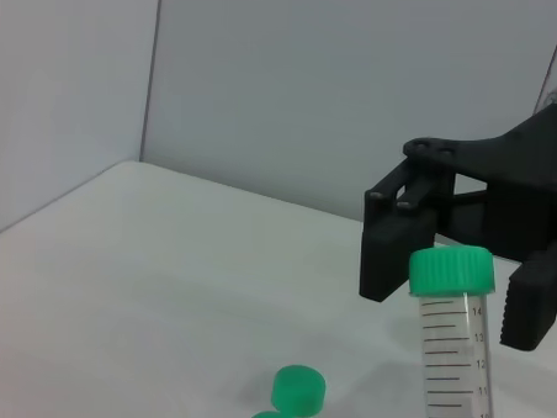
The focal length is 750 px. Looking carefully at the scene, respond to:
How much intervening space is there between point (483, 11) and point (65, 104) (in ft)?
1.243

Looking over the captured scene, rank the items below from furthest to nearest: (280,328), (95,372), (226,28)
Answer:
(226,28)
(280,328)
(95,372)

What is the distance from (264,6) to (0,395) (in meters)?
0.456

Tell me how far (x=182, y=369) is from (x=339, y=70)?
37.4 centimetres

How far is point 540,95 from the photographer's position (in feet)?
2.319

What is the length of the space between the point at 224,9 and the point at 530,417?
46.8 centimetres

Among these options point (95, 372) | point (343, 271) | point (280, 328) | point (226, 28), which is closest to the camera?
point (95, 372)

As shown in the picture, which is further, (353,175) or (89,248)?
(353,175)

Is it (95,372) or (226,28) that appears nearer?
(95,372)

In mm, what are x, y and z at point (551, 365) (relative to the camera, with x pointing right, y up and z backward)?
(208, -120, -572)

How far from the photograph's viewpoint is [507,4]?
0.686 m

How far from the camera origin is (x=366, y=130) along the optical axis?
0.752 meters

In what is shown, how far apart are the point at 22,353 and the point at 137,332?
0.076 metres

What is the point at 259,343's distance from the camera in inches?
20.48

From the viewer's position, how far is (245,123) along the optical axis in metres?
0.777

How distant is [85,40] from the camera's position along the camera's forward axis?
0.629 m

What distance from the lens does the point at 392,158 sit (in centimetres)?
75.6

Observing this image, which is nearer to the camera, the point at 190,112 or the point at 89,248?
the point at 89,248

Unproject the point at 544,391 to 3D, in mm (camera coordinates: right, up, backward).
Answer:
(190, -131, -536)

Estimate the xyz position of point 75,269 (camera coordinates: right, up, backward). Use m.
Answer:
(-0.151, -0.045, -0.561)

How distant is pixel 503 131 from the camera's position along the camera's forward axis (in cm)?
72.4

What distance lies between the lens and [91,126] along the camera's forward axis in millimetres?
684

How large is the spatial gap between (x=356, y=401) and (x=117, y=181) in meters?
0.360
